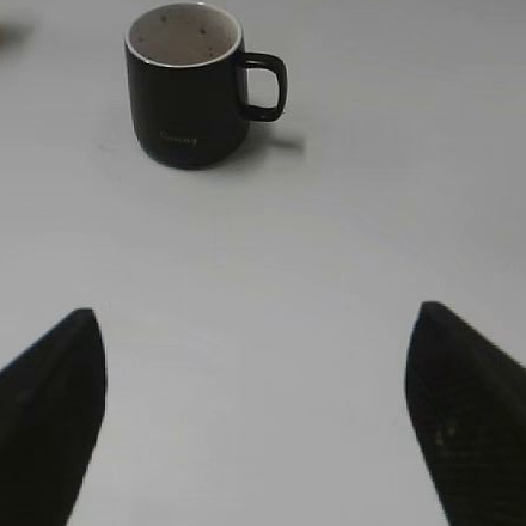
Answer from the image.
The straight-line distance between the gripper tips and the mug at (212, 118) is 30.6cm.
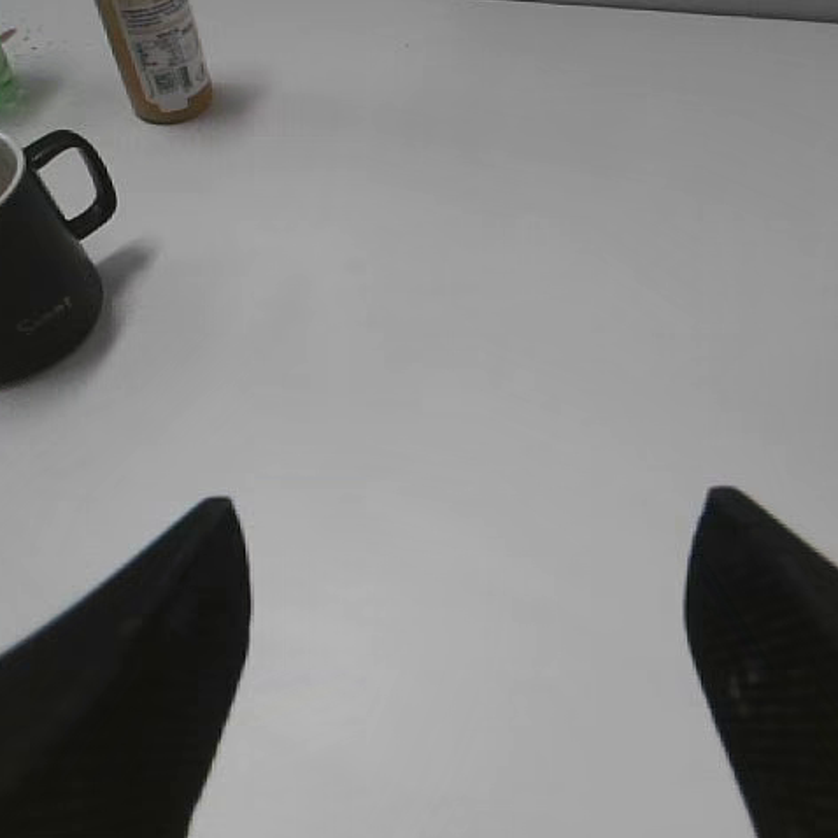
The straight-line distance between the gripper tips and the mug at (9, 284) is 32.8cm.
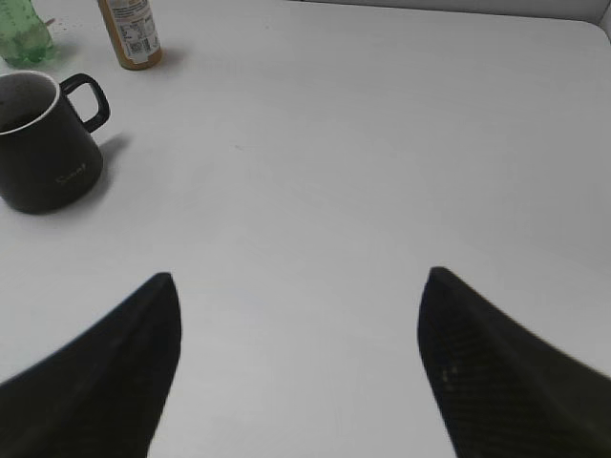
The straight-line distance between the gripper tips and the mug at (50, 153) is 32.7cm.
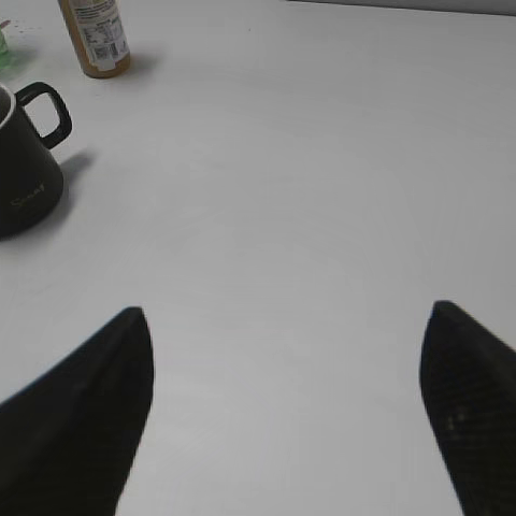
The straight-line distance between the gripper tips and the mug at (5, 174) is 32.7cm.
